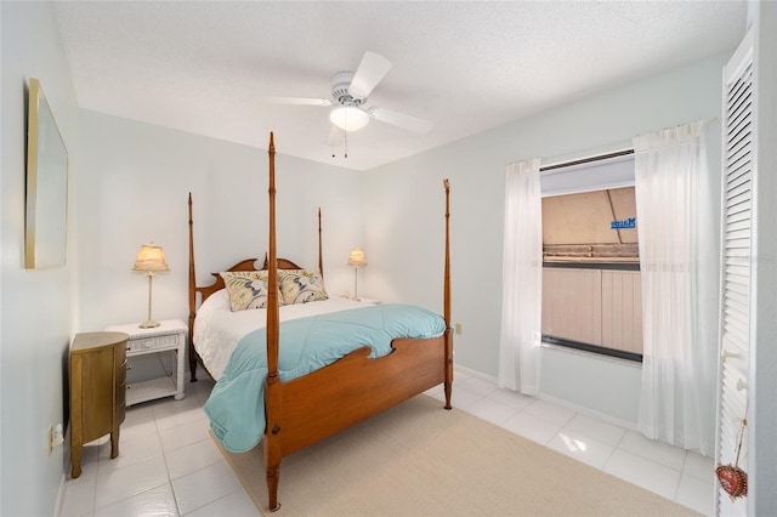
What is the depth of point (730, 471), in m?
0.818
